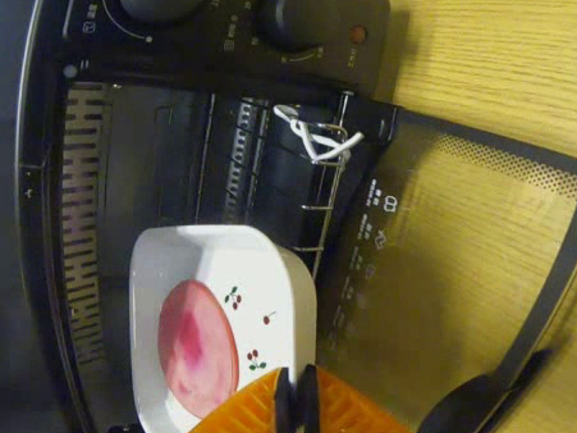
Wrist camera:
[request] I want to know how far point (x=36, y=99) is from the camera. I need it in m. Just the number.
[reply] 0.134
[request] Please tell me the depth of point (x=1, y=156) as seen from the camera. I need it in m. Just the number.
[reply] 0.502
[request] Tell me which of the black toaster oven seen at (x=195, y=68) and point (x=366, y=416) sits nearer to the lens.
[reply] point (x=366, y=416)
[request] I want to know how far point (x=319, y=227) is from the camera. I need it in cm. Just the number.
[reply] 20.1
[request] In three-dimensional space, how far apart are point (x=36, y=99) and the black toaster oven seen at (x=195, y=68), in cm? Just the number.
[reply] 6.8
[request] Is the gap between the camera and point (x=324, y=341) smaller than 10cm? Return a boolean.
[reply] false
